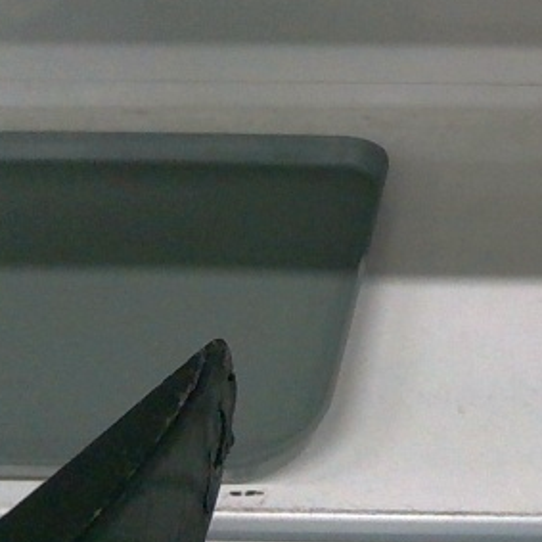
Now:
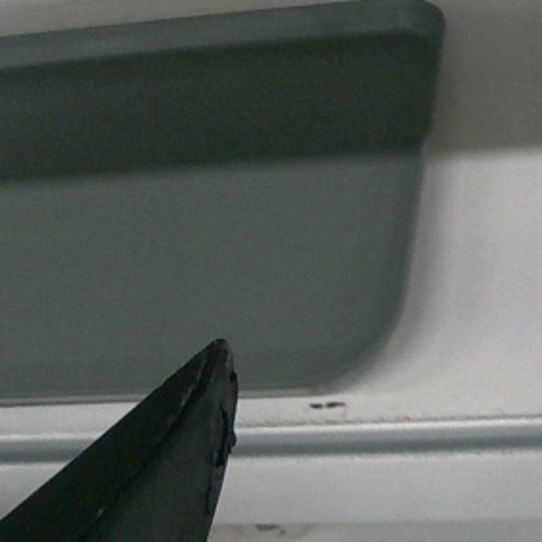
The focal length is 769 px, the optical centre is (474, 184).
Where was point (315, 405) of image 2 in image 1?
[234, 492]
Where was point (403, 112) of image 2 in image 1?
[342, 235]
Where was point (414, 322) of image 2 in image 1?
[336, 422]
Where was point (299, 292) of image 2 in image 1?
hidden
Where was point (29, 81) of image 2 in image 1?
out of view
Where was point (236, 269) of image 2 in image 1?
[170, 362]
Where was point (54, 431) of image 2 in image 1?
out of view
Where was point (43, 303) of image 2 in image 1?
out of view
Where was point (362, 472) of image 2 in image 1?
out of view
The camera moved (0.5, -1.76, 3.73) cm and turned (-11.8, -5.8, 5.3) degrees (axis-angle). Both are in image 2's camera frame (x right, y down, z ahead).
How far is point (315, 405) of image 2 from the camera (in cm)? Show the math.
Same point in image 1: (234, 492)
Lens distortion: small
Without the rotation = (234, 492) rotated by (11.8, 5.8, -5.3) degrees = (348, 330)
Shift in y = 330 - 405 = -75 px
Pixels from centre = 330 - 184 = 146 px
Depth = (focal length * move down - pixels from centre * move ahead) / shift = (769 * (-1.76) - 146 * 3.73) / (-75) = (-1353.44 - 544.58) / (-75) = -1898.02 / (-75) = 25.3 cm
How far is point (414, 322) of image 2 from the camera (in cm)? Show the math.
Same point in image 1: (336, 422)
Lens distortion: small
Without the rotation = (336, 422) rotated by (11.8, 5.8, -5.3) degrees = (434, 262)
Shift in y = 262 - 322 = -60 px
Pixels from centre = 262 - 184 = 78 px
Depth = (focal length * move down - pixels from centre * move ahead) / shift = (769 * (-1.76) - 78 * 3.73) / (-60) = (-1353.44 - 290.94) / (-60) = -1644.38 / (-60) = 27.4 cm
